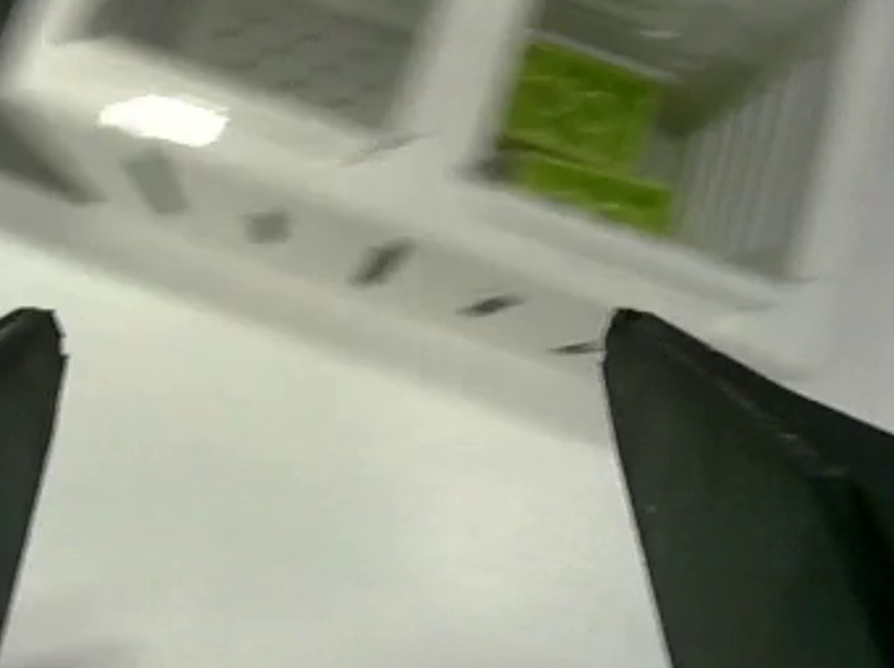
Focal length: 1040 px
If the photo were flipped horizontally, which side would the lime green brick at pixel (585, 127) be on, right or left? Answer: Left.
In the camera's view, which way, left or right, should the lime green brick at pixel (585, 127) be pushed to move it away from the gripper? Answer: Right.
